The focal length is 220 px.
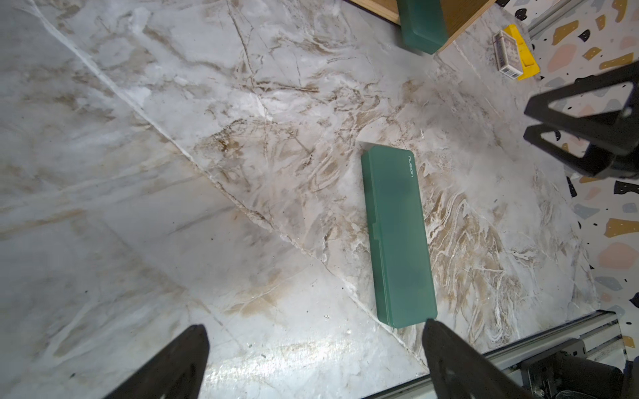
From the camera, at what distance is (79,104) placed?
0.584 ft

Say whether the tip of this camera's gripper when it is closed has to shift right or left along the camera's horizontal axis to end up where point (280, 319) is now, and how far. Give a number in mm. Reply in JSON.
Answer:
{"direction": "left", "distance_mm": 33}

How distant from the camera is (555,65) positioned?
1.981 feet

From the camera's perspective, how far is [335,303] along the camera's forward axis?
0.237 m

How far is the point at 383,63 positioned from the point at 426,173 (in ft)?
0.547

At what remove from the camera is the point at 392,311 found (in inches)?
9.19

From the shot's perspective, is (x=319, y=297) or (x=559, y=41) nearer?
(x=319, y=297)

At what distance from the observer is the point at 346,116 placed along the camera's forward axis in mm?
289

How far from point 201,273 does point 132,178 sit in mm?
92

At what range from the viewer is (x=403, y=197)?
26.8 cm

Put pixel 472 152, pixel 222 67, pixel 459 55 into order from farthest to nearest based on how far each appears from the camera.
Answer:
pixel 459 55
pixel 472 152
pixel 222 67

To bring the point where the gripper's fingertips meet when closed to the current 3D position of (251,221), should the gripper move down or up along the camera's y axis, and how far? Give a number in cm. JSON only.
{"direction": "up", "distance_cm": 3.8}

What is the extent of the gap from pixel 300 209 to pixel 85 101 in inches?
7.77

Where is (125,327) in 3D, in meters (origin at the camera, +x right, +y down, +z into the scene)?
(-0.140, 0.083, 0.165)

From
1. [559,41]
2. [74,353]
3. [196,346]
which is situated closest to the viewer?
[196,346]

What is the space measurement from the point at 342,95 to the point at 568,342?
54.5cm

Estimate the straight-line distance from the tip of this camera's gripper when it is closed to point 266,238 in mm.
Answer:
135

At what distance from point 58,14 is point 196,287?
23.7cm

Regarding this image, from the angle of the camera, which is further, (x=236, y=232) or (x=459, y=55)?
(x=459, y=55)

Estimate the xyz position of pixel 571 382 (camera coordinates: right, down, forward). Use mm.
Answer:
(398, 254, 347)

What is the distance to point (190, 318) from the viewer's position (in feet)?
0.599

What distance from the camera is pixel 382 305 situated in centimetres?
24.4

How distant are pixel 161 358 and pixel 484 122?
0.551 m

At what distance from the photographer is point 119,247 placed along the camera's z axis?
0.172m

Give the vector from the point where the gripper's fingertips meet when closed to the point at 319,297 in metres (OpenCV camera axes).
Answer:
(0.003, 0.036, 0.135)

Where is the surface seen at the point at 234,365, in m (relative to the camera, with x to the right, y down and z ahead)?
(-0.069, 0.125, 0.190)

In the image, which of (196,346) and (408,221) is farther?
(408,221)
